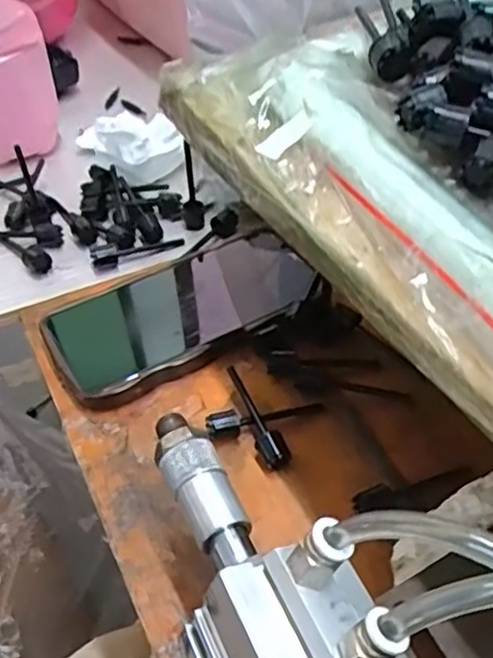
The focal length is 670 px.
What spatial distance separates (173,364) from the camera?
38.0cm

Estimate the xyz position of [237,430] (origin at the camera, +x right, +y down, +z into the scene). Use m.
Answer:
(-0.005, 0.053, 0.349)

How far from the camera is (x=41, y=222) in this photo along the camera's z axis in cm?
47.7

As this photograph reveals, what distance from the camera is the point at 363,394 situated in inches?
14.52

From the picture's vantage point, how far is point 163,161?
1.685 ft

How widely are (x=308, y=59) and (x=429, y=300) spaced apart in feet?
0.481

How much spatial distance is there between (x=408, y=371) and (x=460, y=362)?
0.595 feet

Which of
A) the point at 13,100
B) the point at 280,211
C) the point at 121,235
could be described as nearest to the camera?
the point at 280,211

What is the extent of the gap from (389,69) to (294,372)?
15.5 cm

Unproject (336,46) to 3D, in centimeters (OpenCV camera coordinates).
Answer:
(4.1, -12.6, 32.5)

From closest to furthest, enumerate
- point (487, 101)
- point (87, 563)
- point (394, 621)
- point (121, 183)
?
point (394, 621) < point (487, 101) < point (121, 183) < point (87, 563)

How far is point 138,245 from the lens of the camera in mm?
466

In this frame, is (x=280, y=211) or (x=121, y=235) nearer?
(x=280, y=211)

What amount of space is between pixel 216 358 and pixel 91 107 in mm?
328

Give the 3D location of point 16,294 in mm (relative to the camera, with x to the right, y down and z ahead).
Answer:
(-150, -21, 450)

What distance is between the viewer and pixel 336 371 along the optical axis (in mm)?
377

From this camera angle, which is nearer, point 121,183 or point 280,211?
point 280,211

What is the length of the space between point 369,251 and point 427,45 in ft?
0.362

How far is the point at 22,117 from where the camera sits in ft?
1.940

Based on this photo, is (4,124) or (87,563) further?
(87,563)

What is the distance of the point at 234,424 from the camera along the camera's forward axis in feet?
1.132

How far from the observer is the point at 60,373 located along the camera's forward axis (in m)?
0.383

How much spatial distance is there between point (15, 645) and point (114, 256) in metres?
0.382
